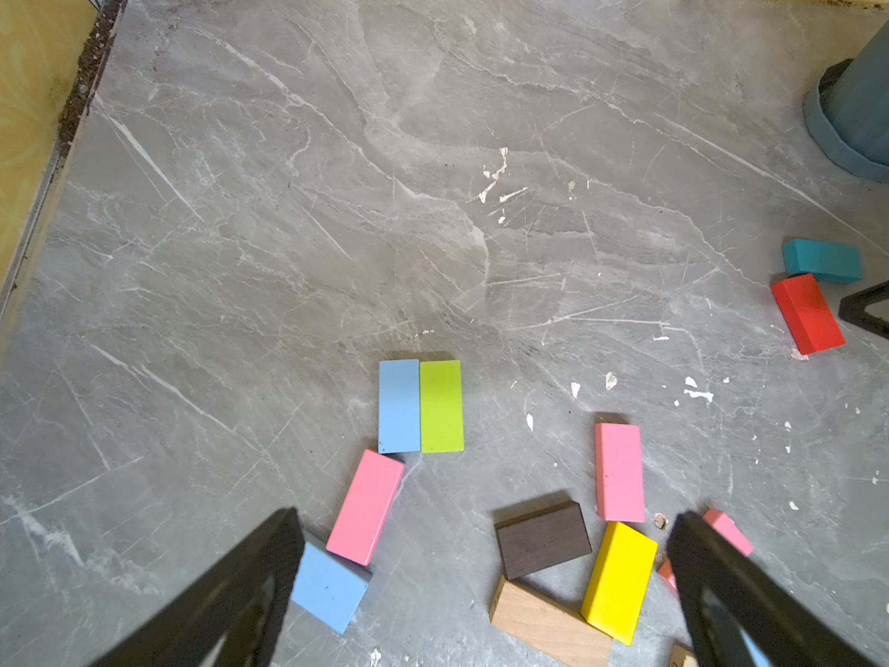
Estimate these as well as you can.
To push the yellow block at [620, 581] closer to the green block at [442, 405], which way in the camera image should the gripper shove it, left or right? left
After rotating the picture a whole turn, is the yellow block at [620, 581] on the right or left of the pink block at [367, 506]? right
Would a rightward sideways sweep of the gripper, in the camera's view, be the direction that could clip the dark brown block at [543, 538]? yes
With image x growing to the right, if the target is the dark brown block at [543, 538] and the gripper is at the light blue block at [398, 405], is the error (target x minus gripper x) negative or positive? positive
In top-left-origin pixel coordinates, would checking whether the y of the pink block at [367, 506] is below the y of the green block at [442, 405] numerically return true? no
